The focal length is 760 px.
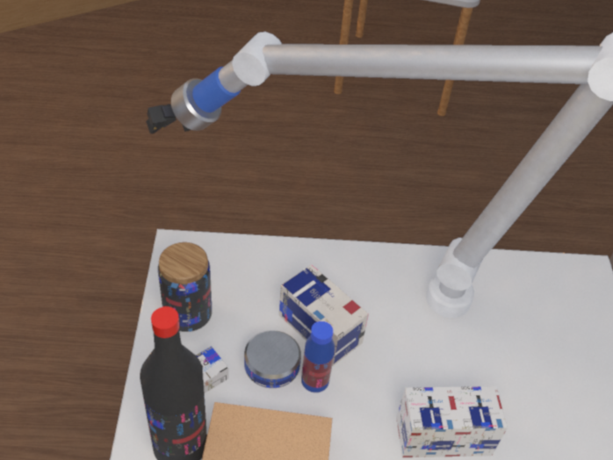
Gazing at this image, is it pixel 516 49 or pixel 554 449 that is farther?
pixel 554 449

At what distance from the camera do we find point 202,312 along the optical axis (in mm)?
1150

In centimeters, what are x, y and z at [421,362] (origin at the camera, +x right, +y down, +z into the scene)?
(17.6, 20.3, 116.8)

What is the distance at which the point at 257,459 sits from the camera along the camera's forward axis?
3.267ft

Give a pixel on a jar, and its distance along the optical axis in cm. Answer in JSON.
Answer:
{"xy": [186, 284], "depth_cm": 108.8}

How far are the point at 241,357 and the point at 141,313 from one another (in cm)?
17.7

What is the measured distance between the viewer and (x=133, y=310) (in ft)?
6.73

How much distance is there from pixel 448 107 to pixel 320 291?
1.75m

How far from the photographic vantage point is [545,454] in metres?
1.08

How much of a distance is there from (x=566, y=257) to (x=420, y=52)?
0.55 meters

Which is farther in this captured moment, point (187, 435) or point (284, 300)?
point (284, 300)

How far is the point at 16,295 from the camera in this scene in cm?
205.8

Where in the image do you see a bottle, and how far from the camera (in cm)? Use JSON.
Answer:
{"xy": [173, 395], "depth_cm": 88.5}

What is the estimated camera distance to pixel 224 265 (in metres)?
1.27

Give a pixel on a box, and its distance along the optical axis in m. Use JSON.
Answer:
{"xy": [322, 304], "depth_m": 1.131}

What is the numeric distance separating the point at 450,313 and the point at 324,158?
1.36m

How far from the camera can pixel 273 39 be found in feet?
3.68

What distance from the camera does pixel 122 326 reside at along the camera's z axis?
201.5cm

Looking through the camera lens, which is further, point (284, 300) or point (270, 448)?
point (284, 300)

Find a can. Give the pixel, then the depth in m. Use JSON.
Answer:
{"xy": [272, 359], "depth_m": 1.112}

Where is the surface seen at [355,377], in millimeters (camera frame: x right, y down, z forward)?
(73, 223, 1141)
